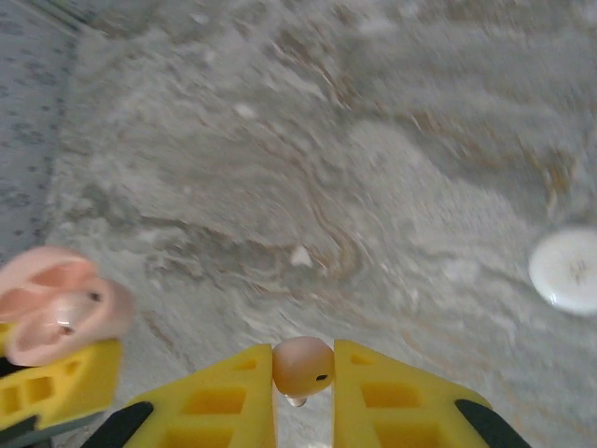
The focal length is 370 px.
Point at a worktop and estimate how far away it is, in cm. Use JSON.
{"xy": [420, 187], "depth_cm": 28.1}
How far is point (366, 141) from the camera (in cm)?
31.3
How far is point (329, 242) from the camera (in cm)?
31.5
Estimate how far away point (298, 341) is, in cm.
8.9
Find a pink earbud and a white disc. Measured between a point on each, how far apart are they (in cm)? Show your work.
Pink earbud: pixel (300, 368), depth ~ 8.5 cm
White disc: pixel (567, 271), depth ~ 20.7 cm
Difference in the image plane ~ 15.3 cm
Depth difference = 20.7 - 8.5 = 12.2 cm
Distance = sqrt(difference in the image plane**2 + depth difference**2) = sqrt(15.3**2 + 12.2**2) = 19.6 cm
